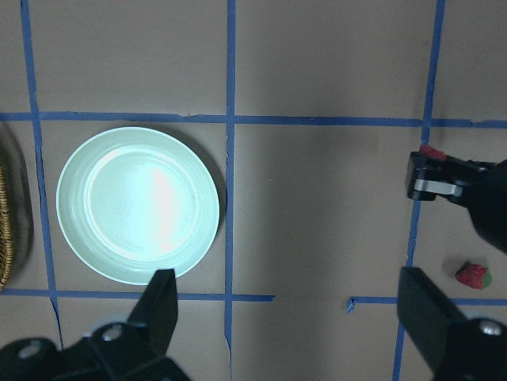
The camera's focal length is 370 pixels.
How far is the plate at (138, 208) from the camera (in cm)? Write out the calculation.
Actual size: about 19.7 cm
Edges: (60, 223), (213, 186)
Size in pixels = sqrt((213 - 60)^2 + (223 - 186)^2) = 157 px
Distance from the camera = focal length * actual size / size in pixels = 370 * 19.7 / 157 = 46.4 cm
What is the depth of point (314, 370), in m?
0.52
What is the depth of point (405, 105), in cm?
44.5
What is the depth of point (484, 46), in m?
0.43
